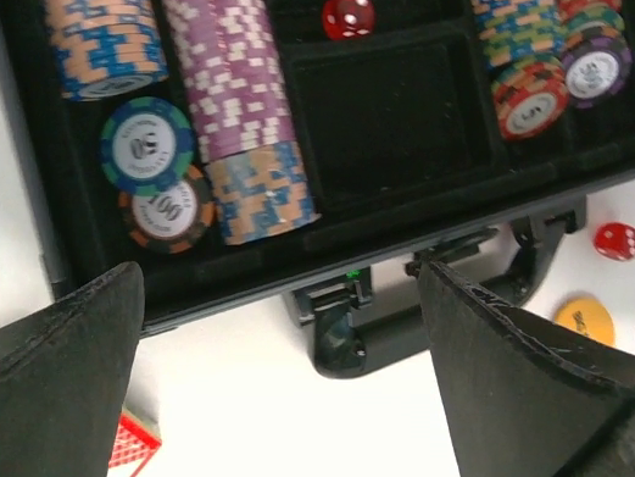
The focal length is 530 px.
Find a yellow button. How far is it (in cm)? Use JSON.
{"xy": [583, 315], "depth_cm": 30.5}
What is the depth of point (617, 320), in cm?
31.8
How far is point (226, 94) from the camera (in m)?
0.199
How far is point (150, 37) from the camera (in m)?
0.195
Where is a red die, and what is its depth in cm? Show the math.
Pixel: (346, 7)
Endpoints: (322, 20), (373, 10)
Size in pixels = sqrt((373 - 322)**2 + (20 - 10)**2) = 52 px
Actual size ~ 2.4 cm
Depth = focal length * actual size / size in pixels = 530 * 2.4 / 52 = 24.5 cm
